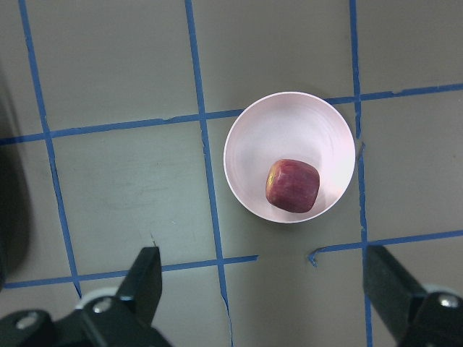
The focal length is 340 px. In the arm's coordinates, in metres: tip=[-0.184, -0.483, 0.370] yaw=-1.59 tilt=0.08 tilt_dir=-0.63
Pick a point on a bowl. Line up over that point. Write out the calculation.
Bowl: at (296, 126)
Spot straight below the gripper: (239, 164)
Offset right in the image: about 0.087 m
Offset up in the image: about 0.057 m
Image right, in the arm's axes = (cos(yaw), sin(yaw)) = (cos(-1.59), sin(-1.59)) = (-0.019, -1.000)
Image up, in the arm's axes = (-sin(yaw), cos(yaw)) = (1.000, -0.019)
Move = offset right * image right + offset up * image up = 0.087 * (-0.019, -1.000) + 0.057 * (1.000, -0.019) = (0.055, -0.088) m
Goal = tip + move = (-0.184, -0.483) + (0.055, -0.088) = (-0.129, -0.571) m
Distance to move = sqrt(0.055^2 + (-0.088)^2) = 0.104 m
Lined up before the move (within 0.02 m)? 0.104 >= 0.02, so no
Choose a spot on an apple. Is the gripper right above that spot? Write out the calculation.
Apple: at (293, 180)
Spot straight below the gripper: (239, 164)
Offset right in the image: about 0.069 m
Offset up in the image: about -0.015 m
Image right, in the arm's axes = (cos(yaw), sin(yaw)) = (cos(-1.59), sin(-1.59)) = (-0.019, -1.000)
Image up, in the arm's axes = (-sin(yaw), cos(yaw)) = (1.000, -0.019)
Move = offset right * image right + offset up * image up = 0.069 * (-0.019, -1.000) + (-0.015) * (1.000, -0.019) = (-0.016, -0.069) m
Goal = tip + move = (-0.184, -0.483) + (-0.016, -0.069) = (-0.200, -0.552) m
Distance to move = sqrt((-0.016)^2 + (-0.069)^2) = 0.071 m
Lined up (within 0.02 m)? 0.071 >= 0.02, so no
